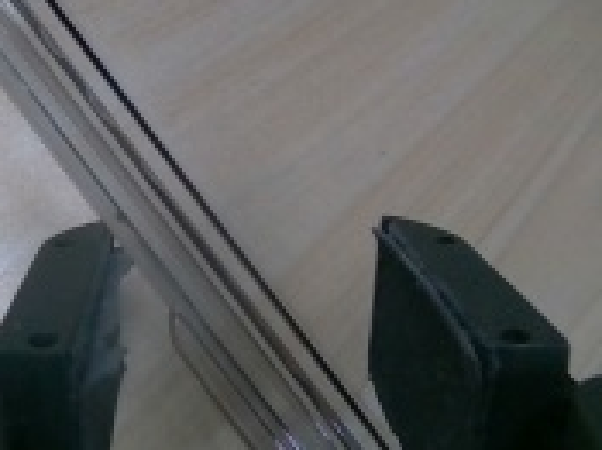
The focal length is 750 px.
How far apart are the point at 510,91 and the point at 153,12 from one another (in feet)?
0.261

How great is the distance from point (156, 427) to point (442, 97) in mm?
90

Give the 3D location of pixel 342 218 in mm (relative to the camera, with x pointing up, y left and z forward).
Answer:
(1, -7, 138)

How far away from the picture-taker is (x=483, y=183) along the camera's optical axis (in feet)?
0.511

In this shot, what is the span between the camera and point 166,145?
0.414ft

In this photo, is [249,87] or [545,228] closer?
[249,87]

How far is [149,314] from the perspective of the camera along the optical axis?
11.4 centimetres

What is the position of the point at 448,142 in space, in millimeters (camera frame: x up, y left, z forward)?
(16, -28, 156)

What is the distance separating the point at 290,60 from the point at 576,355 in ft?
0.254

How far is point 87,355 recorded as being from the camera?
0.234 ft

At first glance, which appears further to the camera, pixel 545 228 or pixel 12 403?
pixel 545 228

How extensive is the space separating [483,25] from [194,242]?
0.089 m

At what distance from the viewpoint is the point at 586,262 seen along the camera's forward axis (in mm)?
161

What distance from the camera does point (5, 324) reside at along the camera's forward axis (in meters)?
0.069

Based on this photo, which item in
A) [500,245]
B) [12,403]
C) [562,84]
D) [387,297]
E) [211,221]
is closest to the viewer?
[12,403]

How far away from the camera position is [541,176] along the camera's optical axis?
164 millimetres

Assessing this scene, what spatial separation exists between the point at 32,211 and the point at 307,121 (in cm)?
5.5

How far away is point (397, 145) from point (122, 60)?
0.182 feet

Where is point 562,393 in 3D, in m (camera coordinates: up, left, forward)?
(-0.016, -0.024, 0.074)

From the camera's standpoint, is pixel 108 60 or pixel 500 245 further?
pixel 500 245

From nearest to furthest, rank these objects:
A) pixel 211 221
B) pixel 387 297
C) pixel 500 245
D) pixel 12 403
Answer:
pixel 12 403
pixel 387 297
pixel 211 221
pixel 500 245

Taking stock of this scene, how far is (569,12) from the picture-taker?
18.7 cm

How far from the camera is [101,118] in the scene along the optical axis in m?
0.123
